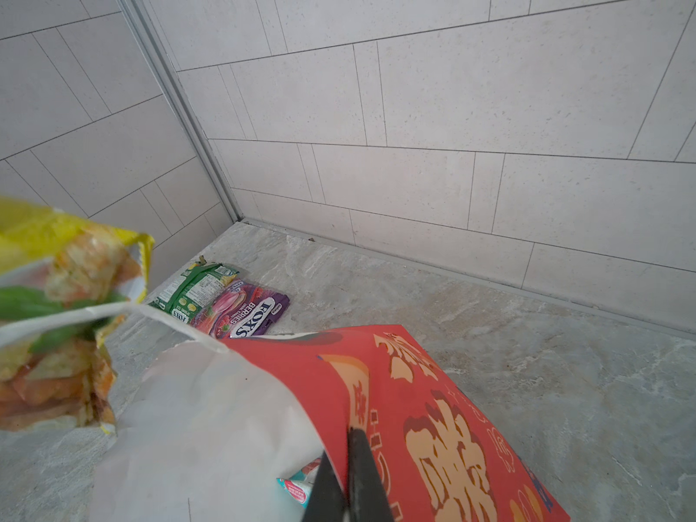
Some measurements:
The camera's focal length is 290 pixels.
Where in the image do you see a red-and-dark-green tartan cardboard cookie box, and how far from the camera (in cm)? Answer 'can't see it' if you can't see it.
can't see it
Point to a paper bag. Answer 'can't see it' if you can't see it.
(418, 384)
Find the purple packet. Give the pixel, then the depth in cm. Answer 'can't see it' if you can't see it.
(251, 316), 53 cm
